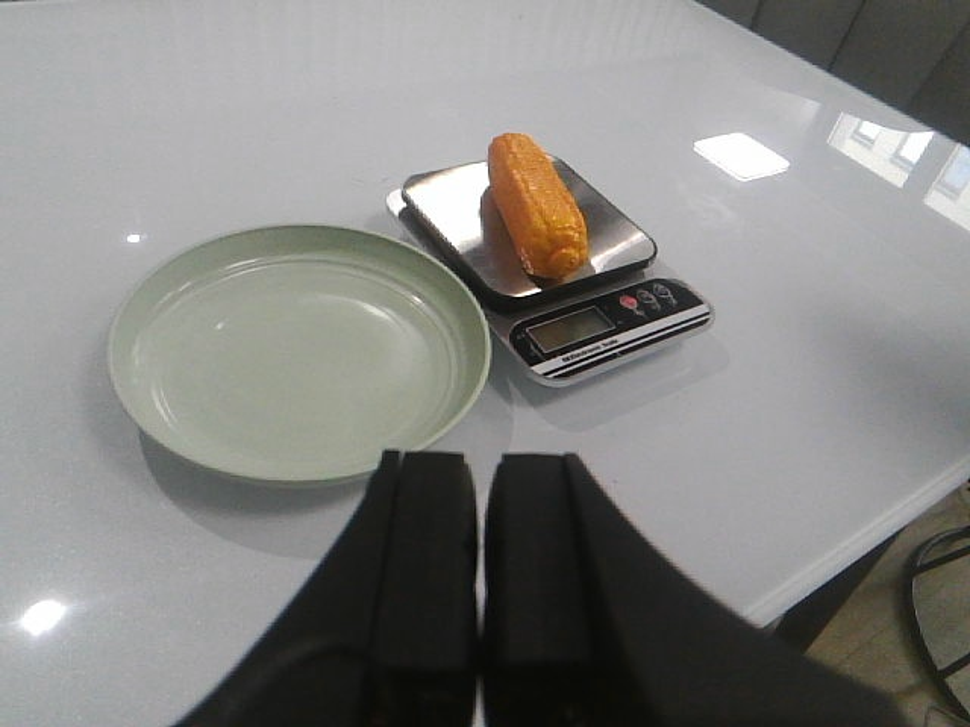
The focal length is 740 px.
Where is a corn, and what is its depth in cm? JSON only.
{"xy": [540, 212], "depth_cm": 43.8}
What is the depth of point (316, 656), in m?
0.070
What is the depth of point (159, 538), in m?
0.336
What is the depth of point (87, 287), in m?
0.444
